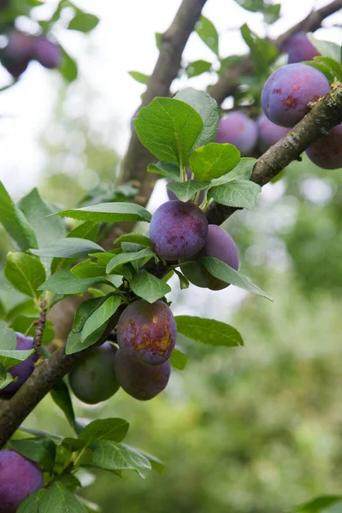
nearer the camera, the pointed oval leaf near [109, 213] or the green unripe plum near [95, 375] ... The pointed oval leaf.
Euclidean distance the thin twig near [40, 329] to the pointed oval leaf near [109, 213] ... 13 cm.
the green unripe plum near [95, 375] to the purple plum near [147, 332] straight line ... 10 cm.
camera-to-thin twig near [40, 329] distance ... 59 cm.
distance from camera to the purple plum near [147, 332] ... 51 cm.
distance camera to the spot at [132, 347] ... 51 cm.
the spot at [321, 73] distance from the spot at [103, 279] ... 21 cm.
